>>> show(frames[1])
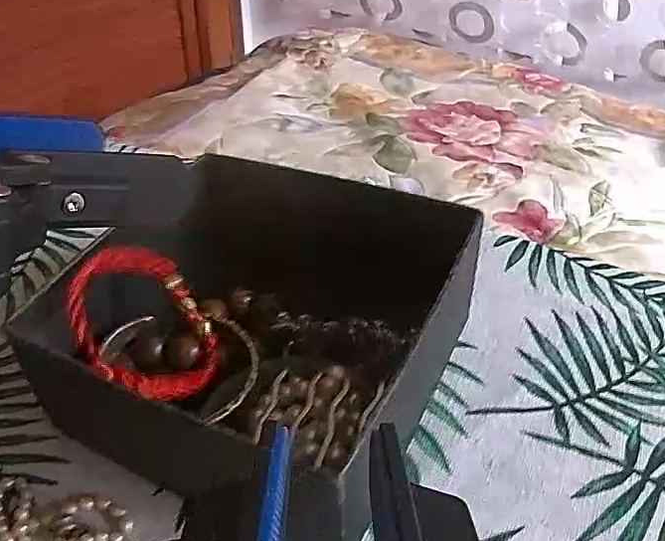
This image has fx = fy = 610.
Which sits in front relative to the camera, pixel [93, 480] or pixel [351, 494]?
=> Pixel [351, 494].
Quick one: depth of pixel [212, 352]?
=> Approximately 220 mm.
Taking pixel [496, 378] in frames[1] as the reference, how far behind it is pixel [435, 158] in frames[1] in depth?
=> Approximately 731 mm.
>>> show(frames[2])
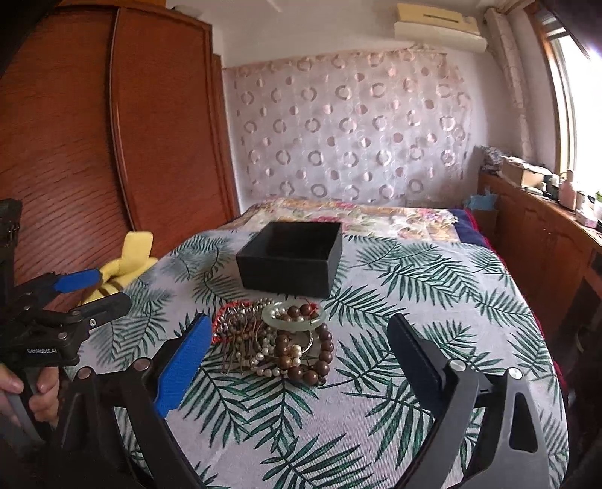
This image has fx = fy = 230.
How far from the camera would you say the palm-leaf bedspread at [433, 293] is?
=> Approximately 272 mm.
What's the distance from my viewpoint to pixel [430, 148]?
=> Approximately 1658 mm.
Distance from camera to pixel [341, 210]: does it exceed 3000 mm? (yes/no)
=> No.
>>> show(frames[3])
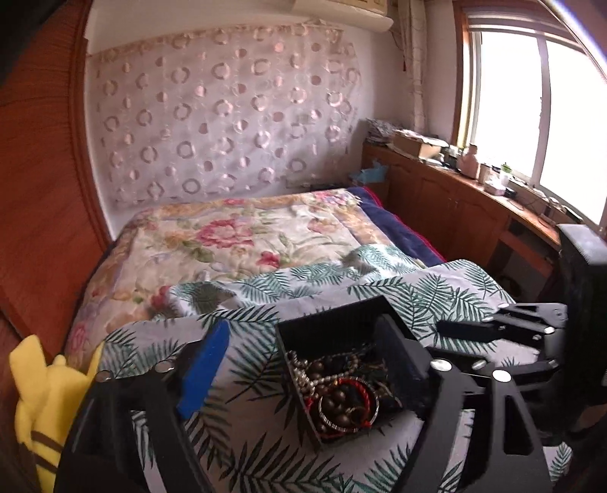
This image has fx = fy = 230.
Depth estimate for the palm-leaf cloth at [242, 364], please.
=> Approximately 238 mm.
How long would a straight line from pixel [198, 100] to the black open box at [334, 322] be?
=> Approximately 1888 mm.
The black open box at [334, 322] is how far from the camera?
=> Approximately 239 mm.
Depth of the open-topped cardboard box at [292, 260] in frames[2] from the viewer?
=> Approximately 279 mm.
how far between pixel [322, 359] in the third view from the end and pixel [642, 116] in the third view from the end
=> Approximately 1165 mm.
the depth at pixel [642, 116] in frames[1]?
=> Approximately 1126 mm.
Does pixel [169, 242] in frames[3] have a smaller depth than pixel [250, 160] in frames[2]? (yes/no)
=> Yes.
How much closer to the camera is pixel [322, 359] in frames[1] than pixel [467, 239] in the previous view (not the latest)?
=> 718 mm.
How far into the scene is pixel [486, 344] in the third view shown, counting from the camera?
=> Approximately 244 mm.
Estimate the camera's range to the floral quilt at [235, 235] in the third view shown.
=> Approximately 985 mm.
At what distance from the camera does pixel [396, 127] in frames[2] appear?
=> Approximately 1690 mm.
